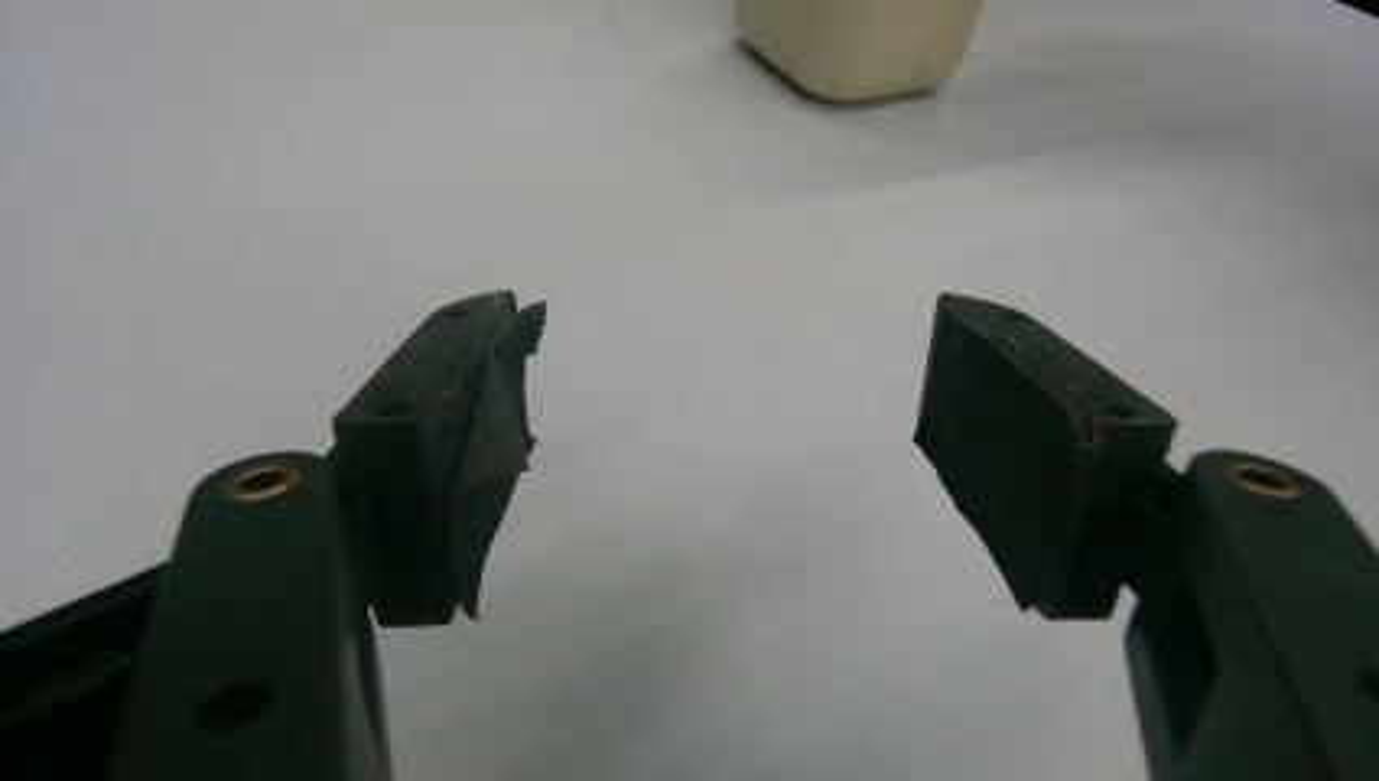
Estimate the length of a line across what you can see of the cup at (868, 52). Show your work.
Physical span ≈ 8.4 cm
Edge pixels: (759, 52), (964, 52)
Apparent span = 964 − 759 = 205 px
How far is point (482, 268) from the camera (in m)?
0.20
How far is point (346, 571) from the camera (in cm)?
6.2
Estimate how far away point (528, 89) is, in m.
0.27
